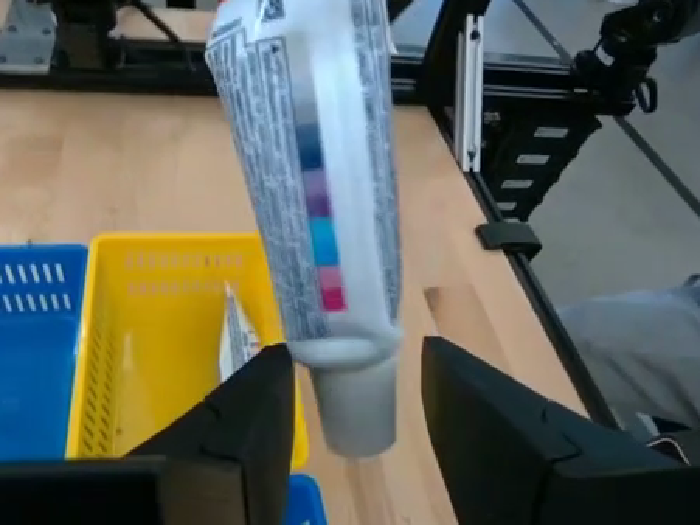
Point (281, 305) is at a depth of 8.7 cm.
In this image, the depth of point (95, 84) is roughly 45.8 cm.
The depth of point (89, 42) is 43.9 cm.
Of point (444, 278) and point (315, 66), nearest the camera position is point (315, 66).
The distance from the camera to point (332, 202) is 7.8 cm.
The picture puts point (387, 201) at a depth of 8.1 cm.
